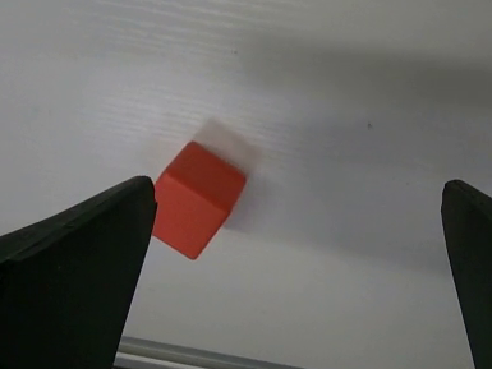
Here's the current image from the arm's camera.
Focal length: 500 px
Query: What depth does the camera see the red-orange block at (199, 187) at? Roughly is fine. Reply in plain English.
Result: The estimated depth of the red-orange block at (199, 187) from the camera is 19 centimetres.
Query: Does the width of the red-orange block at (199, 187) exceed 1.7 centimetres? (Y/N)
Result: Y
